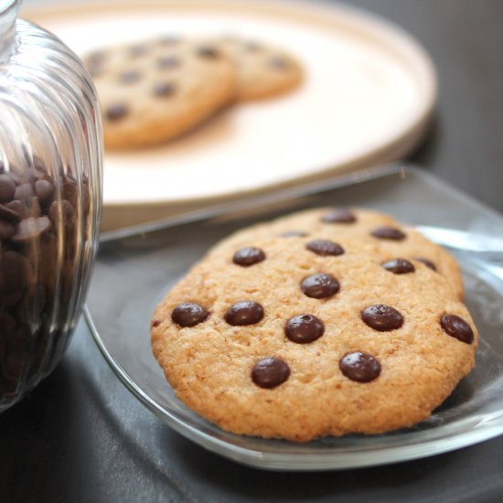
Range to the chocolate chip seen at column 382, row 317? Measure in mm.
Depth: 279 millimetres.
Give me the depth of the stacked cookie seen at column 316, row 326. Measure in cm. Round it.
28 centimetres or so.
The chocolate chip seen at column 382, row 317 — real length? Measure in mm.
I'd say 10 millimetres.
